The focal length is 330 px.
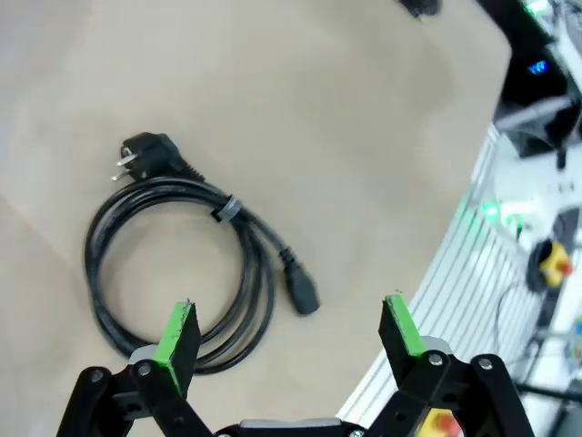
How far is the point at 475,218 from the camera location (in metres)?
0.596

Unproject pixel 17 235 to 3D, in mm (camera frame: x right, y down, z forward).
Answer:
(-227, 9, 207)

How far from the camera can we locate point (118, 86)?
251 mm

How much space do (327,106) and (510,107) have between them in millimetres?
2082

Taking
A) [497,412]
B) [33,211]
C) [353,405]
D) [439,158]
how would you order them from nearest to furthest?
[497,412] → [33,211] → [439,158] → [353,405]

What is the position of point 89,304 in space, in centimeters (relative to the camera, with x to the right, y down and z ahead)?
(-16.2, 6.4, 22.6)

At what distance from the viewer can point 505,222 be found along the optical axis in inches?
23.69

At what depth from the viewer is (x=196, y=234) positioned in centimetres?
26.5

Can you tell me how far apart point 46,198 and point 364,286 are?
303 millimetres

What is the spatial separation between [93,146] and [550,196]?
0.728m

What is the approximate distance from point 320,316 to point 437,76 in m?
0.358

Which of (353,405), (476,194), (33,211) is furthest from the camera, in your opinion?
(476,194)

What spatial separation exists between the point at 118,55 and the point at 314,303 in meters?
0.293

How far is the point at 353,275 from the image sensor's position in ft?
1.031

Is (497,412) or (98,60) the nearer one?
(497,412)

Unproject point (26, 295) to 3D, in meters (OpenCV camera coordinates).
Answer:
(-0.217, 0.058, 0.205)

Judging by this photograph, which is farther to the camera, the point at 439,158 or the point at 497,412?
the point at 439,158

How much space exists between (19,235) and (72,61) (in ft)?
0.544

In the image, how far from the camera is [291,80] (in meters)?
0.314

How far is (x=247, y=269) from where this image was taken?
26.8 cm

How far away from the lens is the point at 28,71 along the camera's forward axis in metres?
0.217

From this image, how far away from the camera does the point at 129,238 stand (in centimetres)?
24.4

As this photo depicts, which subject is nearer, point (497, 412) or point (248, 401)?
point (497, 412)
